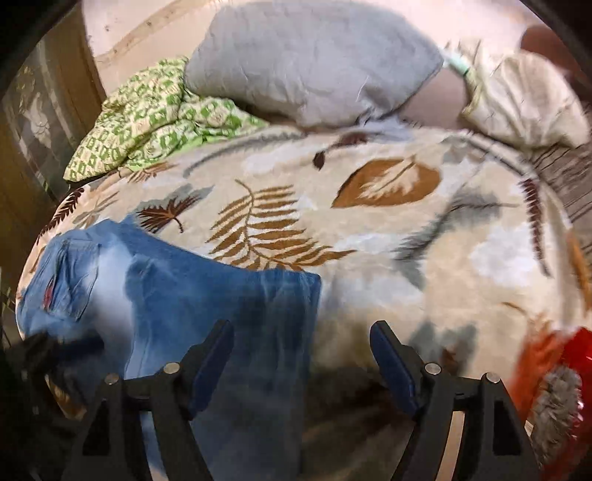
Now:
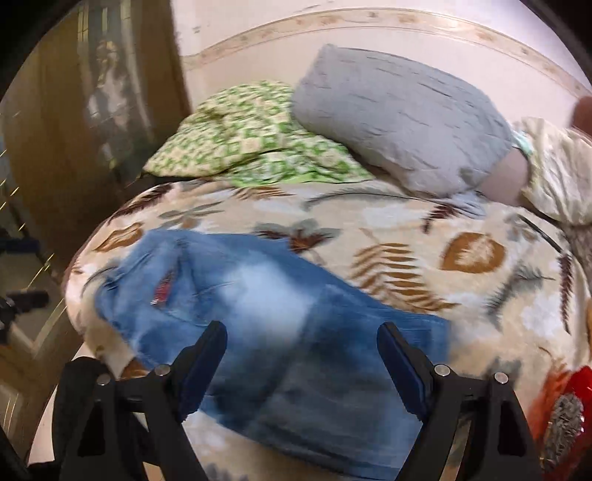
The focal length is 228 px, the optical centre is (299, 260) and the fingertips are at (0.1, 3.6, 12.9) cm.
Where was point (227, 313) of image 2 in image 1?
[87, 303]
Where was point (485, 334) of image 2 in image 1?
[389, 292]
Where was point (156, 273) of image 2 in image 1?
[47, 278]
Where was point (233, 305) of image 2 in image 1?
[90, 293]
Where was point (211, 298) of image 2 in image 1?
[79, 291]
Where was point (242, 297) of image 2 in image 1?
[95, 284]
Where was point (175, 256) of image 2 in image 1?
[59, 258]
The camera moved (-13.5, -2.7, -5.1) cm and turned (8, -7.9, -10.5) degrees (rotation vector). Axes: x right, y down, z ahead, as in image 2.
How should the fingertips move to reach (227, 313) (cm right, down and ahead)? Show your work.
Match in image 1: (87, 303)
Lens distortion: too large to triangulate
Estimated depth ~ 24.5 cm
Right of the camera ~ -8.2 cm
Down from the camera ~ 6.0 cm
From the fingertips = (right, down, depth) - fingertips = (-8.2, 6.0, 24.5) - (0.1, 3.6, 12.9) = (-8.3, 2.4, 11.6) cm
Between the fingers? no
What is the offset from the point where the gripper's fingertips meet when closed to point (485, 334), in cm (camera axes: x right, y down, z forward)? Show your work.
Match in image 1: (389, 292)
Lens distortion: too large to triangulate
Estimated depth ~ 18.0 cm
Right of the camera ~ 20.6 cm
Down from the camera ~ 8.2 cm
From the fingertips = (right, down, depth) - fingertips = (20.6, 8.2, 18.0) - (0.1, 3.6, 12.9) = (20.5, 4.6, 5.1) cm
Between the fingers? no
